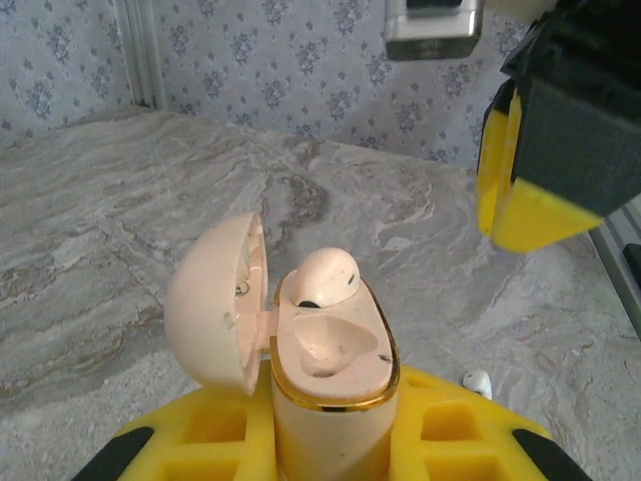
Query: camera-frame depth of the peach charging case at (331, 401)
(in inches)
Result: It's 2.2 in away.
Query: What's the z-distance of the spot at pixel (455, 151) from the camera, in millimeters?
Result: I'd say 610 mm.
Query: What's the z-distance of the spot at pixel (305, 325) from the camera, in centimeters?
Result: Looks like 7.0 cm.
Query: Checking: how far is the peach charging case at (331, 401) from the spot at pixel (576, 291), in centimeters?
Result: About 37.6 cm, straight-line.
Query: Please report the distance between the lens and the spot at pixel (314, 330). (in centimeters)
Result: The spot at pixel (314, 330) sits about 6.9 cm away.
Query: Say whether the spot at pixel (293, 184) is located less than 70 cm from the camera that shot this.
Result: Yes.
